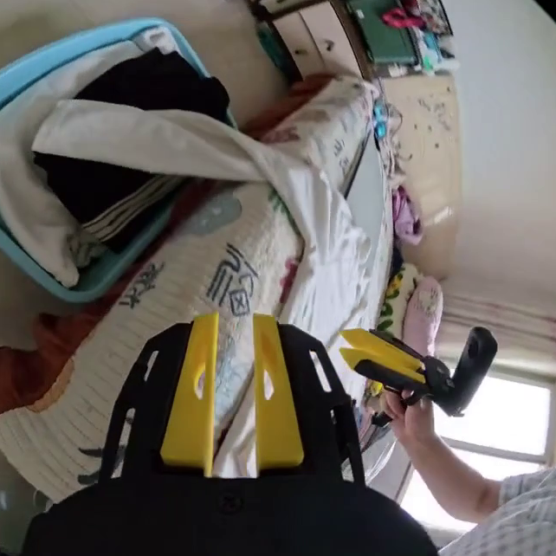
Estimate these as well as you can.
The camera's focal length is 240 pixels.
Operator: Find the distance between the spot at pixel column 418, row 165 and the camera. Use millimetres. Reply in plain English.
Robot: The range from the camera to the spot at pixel column 418, row 165 is 1514 millimetres.
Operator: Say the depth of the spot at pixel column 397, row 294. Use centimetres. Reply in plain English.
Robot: The estimated depth of the spot at pixel column 397, row 294 from the camera is 171 centimetres.
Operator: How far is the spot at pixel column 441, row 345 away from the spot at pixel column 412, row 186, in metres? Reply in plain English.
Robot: A string stretched from the spot at pixel column 441, row 345 to the spot at pixel column 412, row 186 would measure 1.37 metres.
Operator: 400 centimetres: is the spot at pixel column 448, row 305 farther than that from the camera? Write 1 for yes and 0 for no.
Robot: 0
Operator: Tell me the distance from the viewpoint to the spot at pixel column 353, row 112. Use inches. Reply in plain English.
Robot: The estimated depth of the spot at pixel column 353, row 112 from the camera is 35 inches.
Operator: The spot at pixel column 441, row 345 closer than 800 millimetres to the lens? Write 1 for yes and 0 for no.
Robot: 0
